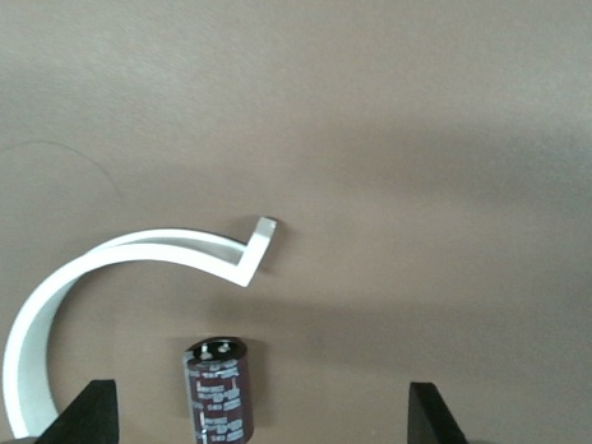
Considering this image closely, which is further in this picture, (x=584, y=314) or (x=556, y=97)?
(x=584, y=314)

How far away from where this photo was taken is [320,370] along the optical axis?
0.248 meters

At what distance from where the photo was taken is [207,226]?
0.235 m

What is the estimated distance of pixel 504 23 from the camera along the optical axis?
0.677 feet

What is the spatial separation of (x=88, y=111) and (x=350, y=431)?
204mm

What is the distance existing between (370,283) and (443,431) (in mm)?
117

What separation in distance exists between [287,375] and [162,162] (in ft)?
0.400

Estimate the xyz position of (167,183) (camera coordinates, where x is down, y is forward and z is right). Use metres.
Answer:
(-0.018, 0.232, -0.060)

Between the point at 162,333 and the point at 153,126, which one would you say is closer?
the point at 153,126

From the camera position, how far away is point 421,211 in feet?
0.742

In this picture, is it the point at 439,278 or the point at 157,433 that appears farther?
the point at 157,433

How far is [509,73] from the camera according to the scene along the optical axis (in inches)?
8.29

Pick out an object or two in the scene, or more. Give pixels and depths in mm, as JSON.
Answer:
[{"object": "curved white clip", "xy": [31, 351], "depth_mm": 242}, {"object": "dark capacitor", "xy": [221, 396], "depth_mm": 224}]

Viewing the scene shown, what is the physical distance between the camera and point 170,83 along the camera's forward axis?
222 mm

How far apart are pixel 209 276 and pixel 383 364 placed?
9.6 centimetres

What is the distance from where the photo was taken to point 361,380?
247 mm

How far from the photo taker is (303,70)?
216 millimetres

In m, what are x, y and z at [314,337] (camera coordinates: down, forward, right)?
(0.057, 0.244, 0.009)
